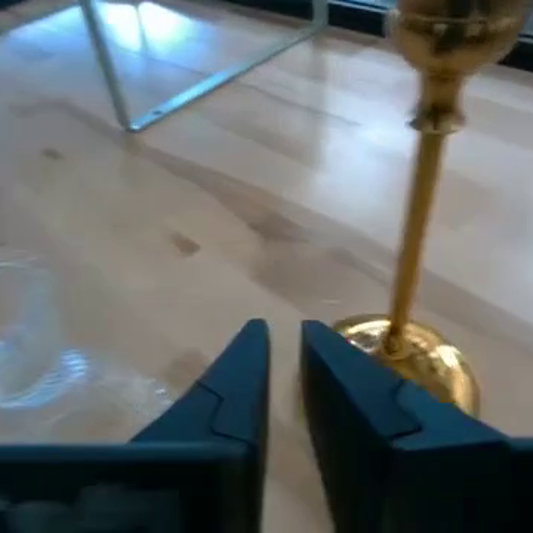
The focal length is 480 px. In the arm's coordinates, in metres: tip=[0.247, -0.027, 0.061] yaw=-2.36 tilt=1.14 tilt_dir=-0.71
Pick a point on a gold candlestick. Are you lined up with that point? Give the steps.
Gold candlestick: at (452, 36)
Spot straight below the gripper: (313, 478)
Error right in the picture ≈ 0.037 m
Error up in the picture ≈ 0.030 m
Picture right, in the arm's axes = (cos(yaw), sin(yaw)) = (cos(-2.36), sin(-2.36)) = (-0.710, -0.704)
Picture up, in the arm's axes = (-sin(yaw), cos(yaw)) = (0.704, -0.710)
Move = error right × picture right + error up × picture up = 0.037 × (-0.710, -0.704) + 0.030 × (0.704, -0.710) = (-0.005, -0.047) m
New position = tip + move = (0.247, -0.027) + (-0.005, -0.047) = (0.242, -0.074) m
Distance to move = √((-0.005)² + (-0.047)²) = 0.047 m
Lined up (within 0.02 m)? 0.047 ≥ 0.02, so no
